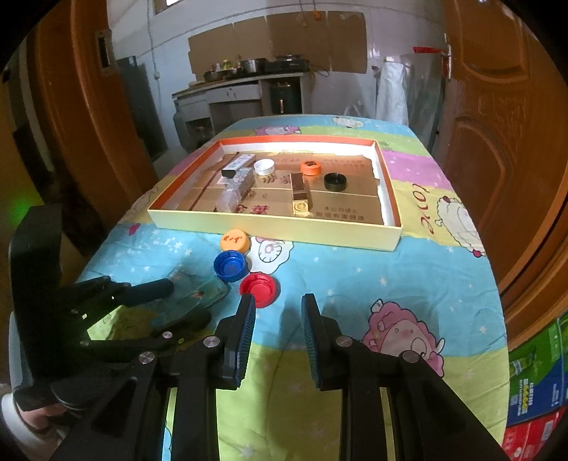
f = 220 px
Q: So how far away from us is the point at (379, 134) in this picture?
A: 43.8 centimetres
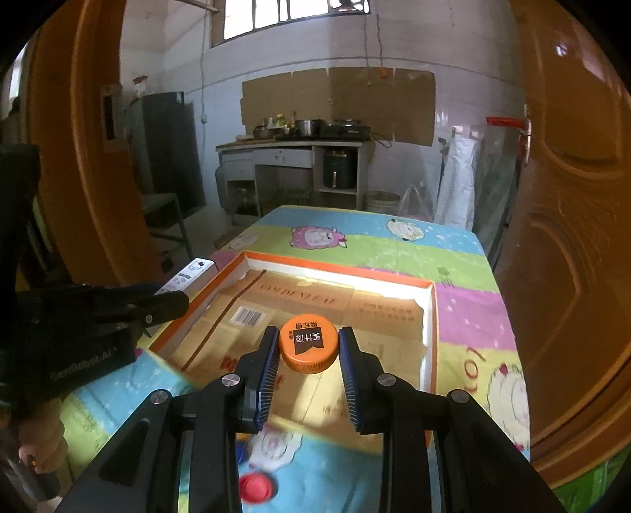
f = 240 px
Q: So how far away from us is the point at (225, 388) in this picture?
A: 6.8 centimetres
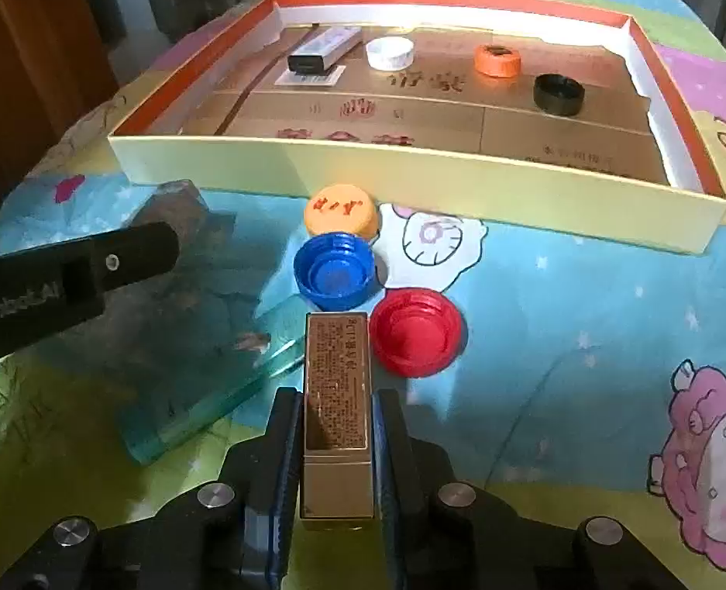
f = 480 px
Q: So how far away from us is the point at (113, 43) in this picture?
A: 231.0 centimetres
